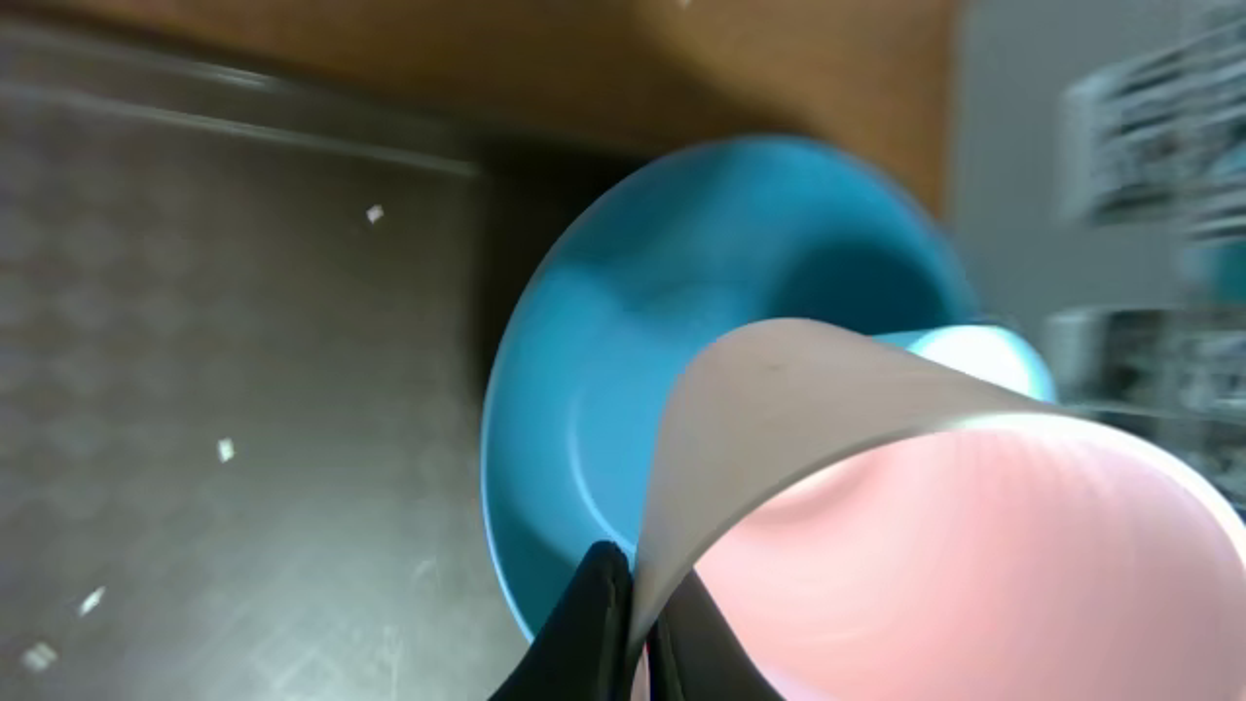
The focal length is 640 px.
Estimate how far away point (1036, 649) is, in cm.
11.4
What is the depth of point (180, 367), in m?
0.181
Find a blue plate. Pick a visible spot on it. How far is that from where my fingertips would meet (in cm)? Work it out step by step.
Where the fingertips would meet: at (621, 575), depth ≈ 9.5 cm
Blue plate: at (754, 230), depth ≈ 24.3 cm
Ahead = object depth - fingertip depth = 24.3 - 9.5 = 14.8 cm
Right of the fingertips ≈ 4.9 cm
Down from the fingertips ≈ -8.0 cm
Straight-line distance = √(ahead² + right² + down²) = √(14.8² + 4.9² + (-8.0)²) = 17.5 cm
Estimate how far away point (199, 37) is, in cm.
18.0
